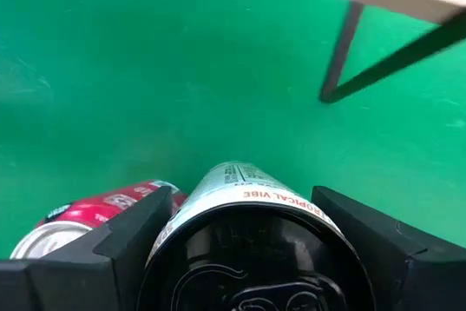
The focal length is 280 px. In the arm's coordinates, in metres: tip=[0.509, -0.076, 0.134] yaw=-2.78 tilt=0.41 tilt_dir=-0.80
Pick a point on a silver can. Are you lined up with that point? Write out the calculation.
Silver can: pixel (241, 194)
Spot straight below the gripper: (251, 203)
Gap right in the picture ≈ 0.000 m
Gap up in the picture ≈ 0.008 m
Picture right, in the arm's axes = (cos(yaw), sin(yaw)) = (cos(-2.78), sin(-2.78)) = (-0.935, -0.354)
Picture up, in the arm's axes = (-sin(yaw), cos(yaw)) = (0.354, -0.935)
Move = gap right · picture right + gap up · picture up = 0.000 · (-0.935, -0.354) + 0.008 · (0.354, -0.935) = (0.003, -0.007) m
Target = tip + move = (0.509, -0.076) + (0.003, -0.007) = (0.512, -0.083) m
Distance to move = √(0.003² + (-0.007)²) = 0.008 m
Lined up (within 0.02 m)? 0.008 < 0.02, so yes
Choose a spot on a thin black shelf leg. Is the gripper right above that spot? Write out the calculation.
Thin black shelf leg: pixel (341, 58)
Spot straight below the gripper: (251, 203)
Gap right in the picture ≈ 0.068 m
Gap up in the picture ≈ 0.107 m
Picture right, in the arm's axes = (cos(yaw), sin(yaw)) = (cos(-2.78), sin(-2.78)) = (-0.935, -0.354)
Picture up, in the arm's axes = (-sin(yaw), cos(yaw)) = (0.354, -0.935)
Move = gap right · picture right + gap up · picture up = 0.068 · (-0.935, -0.354) + 0.107 · (0.354, -0.935) = (-0.026, -0.124) m
Target = tip + move = (0.509, -0.076) + (-0.026, -0.124) = (0.483, -0.200) m
Distance to move = √((-0.026)² + (-0.124)²) = 0.127 m
Lined up (within 0.02 m)? 0.127 ≥ 0.02, so no
